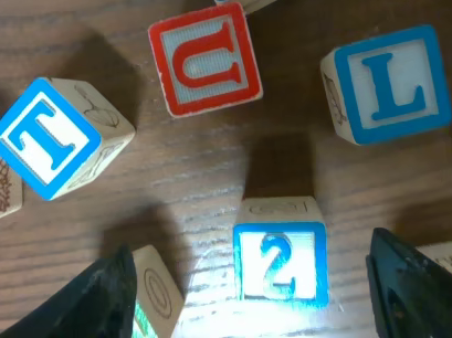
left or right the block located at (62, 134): Left
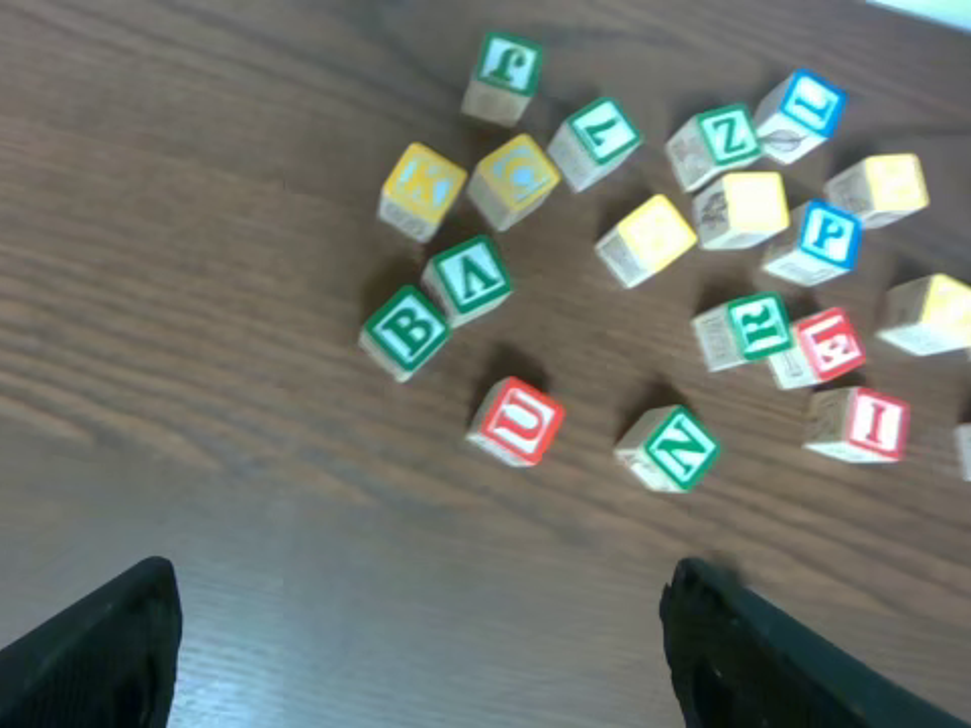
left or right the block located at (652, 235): Right
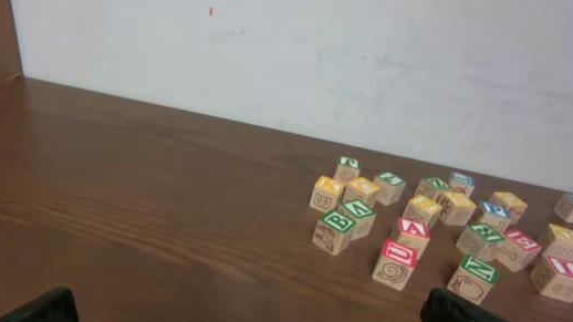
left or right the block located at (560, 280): Right
